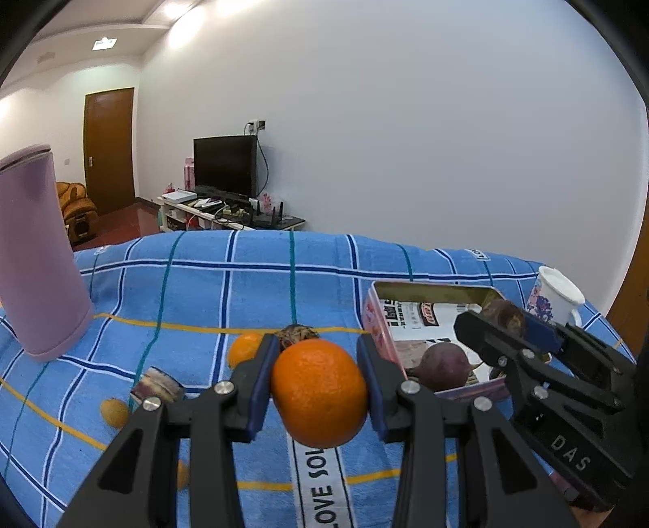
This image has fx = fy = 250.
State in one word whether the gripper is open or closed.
Open
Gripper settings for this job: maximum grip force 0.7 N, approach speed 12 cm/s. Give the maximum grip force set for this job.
The maximum grip force is set to 0.7 N.
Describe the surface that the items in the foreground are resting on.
They are resting on a blue cloth patterned with stripes in white, dark blue, green and yellow.
Please report the distance between the lens and the blue tabletop near <203, 293>. (in inches)
About 10.4 inches.
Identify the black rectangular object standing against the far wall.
It is a flat screen, like a television or monitor.
